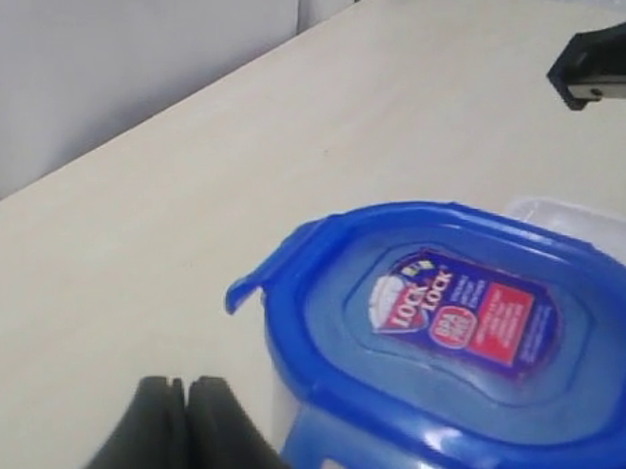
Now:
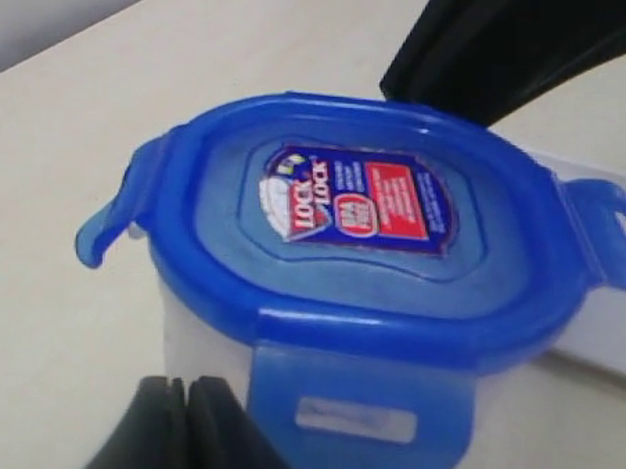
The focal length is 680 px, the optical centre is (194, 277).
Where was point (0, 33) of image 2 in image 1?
[108, 105]
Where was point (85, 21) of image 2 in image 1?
[186, 89]
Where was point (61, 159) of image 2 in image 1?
[163, 227]
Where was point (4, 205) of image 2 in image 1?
[110, 272]
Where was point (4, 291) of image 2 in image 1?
[109, 358]
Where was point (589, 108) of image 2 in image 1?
out of view
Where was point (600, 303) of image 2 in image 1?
out of view
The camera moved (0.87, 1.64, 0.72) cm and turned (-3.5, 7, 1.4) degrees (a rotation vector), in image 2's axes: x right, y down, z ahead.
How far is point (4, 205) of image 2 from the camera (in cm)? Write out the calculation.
Same point in image 1: (110, 272)
Lens distortion: small
Without the rotation = (110, 272) rotated by (3.5, -7, -1.4) degrees = (23, 233)
Shift in y = 233 - 205 = 28 px
Pixels from centre = 233 - 277 = -44 px
Depth = (focal length * move down - pixels from centre * move ahead) / shift = (680 * 1.64 - (-44) * 0.72) / 28 = (1115.2 - (-31.68)) / 28 = 1146.88 / 28 = 41.0 cm
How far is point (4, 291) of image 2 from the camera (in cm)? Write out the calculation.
Same point in image 1: (109, 358)
Lens distortion: small
Without the rotation = (109, 358) rotated by (3.5, -7, -1.4) degrees = (25, 321)
Shift in y = 321 - 291 = 30 px
Pixels from centre = 321 - 277 = 44 px
Depth = (focal length * move down - pixels from centre * move ahead) / shift = (680 * 1.64 - 44 * 0.72) / 30 = (1115.2 - 31.68) / 30 = 1083.52 / 30 = 36.1 cm
